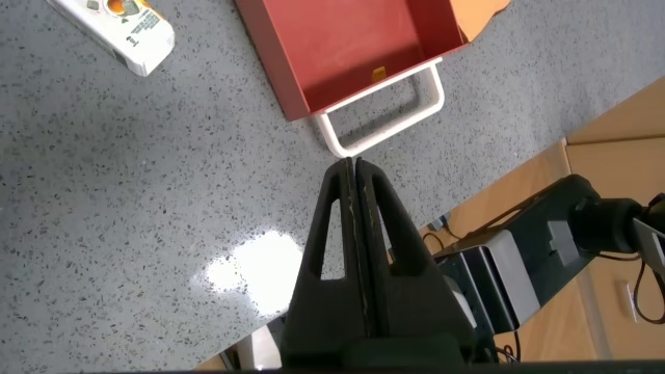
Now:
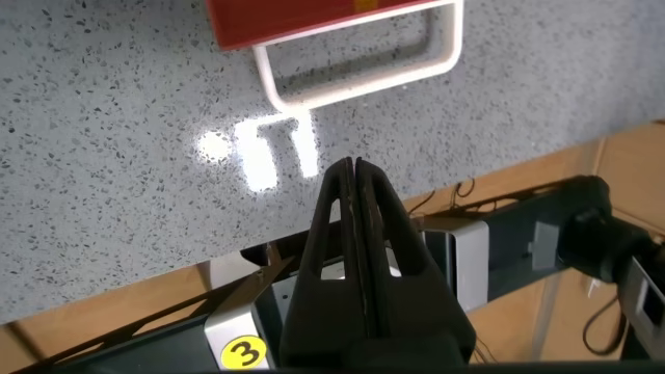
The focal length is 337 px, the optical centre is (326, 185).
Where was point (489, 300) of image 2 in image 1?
[541, 305]
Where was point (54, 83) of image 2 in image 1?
[191, 172]
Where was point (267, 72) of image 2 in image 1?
[330, 130]
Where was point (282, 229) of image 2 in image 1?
hidden
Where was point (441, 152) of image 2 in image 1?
[453, 172]
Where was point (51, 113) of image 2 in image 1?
[189, 194]
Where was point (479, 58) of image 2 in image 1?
[454, 102]
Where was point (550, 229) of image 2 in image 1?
[560, 224]
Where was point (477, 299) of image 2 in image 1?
[530, 306]
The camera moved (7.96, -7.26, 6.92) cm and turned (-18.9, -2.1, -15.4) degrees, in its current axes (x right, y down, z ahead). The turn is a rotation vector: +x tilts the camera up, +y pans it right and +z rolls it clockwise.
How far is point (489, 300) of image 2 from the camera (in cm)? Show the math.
In image 1: (541, 305)
Lens distortion: small
With the camera's turn undone = (541, 305) rotated by (18.9, 2.1, 15.4) degrees = (517, 242)
Shift in y = 242 - 300 = -58 px
Pixels from centre = 242 - 185 = 57 px
Depth = (focal length · move down - pixels from centre · move ahead) / shift = (337 · (-7.26) - 57 · 6.92) / (-58) = (-2446.62 - 394.44) / (-58) = -2841.06 / (-58) = 49.0 cm
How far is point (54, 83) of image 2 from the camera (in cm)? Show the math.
In image 1: (191, 172)
Lens distortion: small
With the camera's turn undone = (191, 172) rotated by (18.9, 2.1, 15.4) degrees = (218, 19)
Shift in x = 218 - 54 = 164 px
Pixels from centre = 218 - 326 = -108 px
Depth = (focal length · move right - pixels from centre · move ahead) / shift = (337 · 7.96 - (-108) · 6.92) / 164 = (2682.52 - (-747.36)) / 164 = 3429.88 / 164 = 20.9 cm
